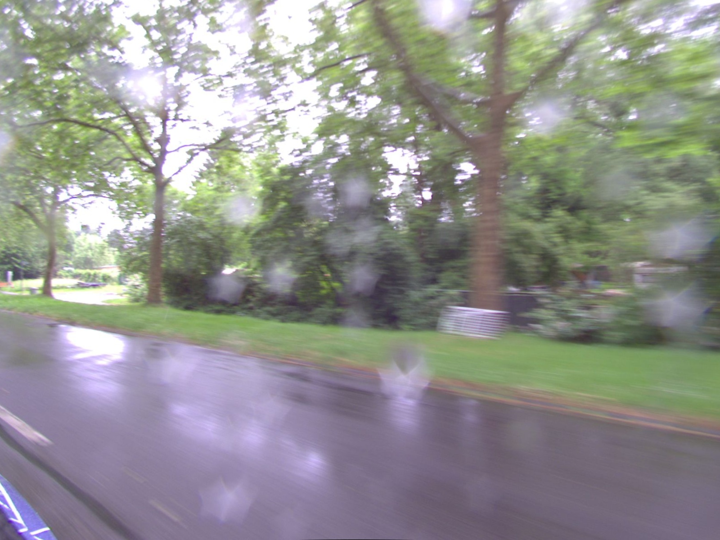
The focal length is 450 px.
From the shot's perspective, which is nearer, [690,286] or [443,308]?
[690,286]

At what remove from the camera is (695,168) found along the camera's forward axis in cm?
3043

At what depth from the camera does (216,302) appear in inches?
1030

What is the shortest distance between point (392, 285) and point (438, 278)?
3.27 metres

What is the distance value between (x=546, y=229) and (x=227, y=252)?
55.7ft

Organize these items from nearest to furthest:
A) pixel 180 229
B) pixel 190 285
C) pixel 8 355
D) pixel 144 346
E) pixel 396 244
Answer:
pixel 8 355 → pixel 144 346 → pixel 396 244 → pixel 180 229 → pixel 190 285

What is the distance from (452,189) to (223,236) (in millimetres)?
14484

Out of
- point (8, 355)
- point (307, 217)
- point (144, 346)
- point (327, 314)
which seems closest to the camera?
point (8, 355)

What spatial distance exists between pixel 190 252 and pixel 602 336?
21334 millimetres

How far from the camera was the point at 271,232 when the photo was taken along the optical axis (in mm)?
21479

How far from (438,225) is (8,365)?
50.1 feet

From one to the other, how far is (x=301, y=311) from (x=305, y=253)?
268cm

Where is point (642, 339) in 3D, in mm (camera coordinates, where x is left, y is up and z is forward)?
(-7170, -1727, 11428)

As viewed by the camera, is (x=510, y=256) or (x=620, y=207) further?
(x=620, y=207)

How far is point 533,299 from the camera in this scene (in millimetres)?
15464

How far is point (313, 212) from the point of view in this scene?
814 inches

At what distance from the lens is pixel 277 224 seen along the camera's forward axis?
74.3 feet

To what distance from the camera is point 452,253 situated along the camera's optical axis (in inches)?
797

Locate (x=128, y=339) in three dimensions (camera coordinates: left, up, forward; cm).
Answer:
(607, -177, 1177)

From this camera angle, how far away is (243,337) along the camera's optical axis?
355 inches

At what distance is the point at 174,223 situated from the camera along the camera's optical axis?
25.7 metres

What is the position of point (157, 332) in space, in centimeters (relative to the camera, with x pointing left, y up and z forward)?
(474, -142, 1051)

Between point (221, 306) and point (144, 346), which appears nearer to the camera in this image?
point (144, 346)
